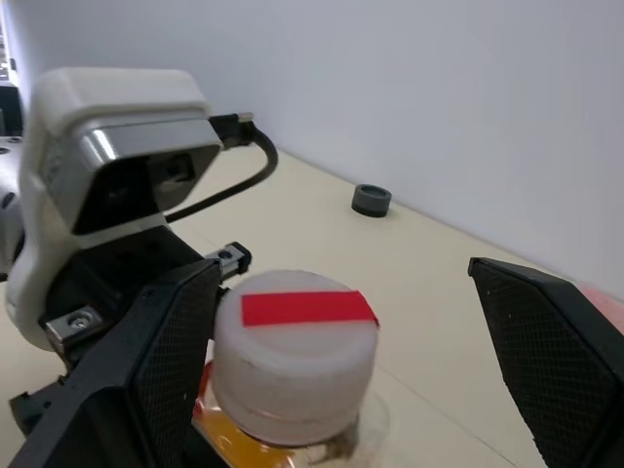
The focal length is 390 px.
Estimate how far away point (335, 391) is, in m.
0.09
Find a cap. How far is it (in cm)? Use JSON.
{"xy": [293, 356], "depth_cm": 8.7}
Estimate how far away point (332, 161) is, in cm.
76.1
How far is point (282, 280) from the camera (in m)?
0.11
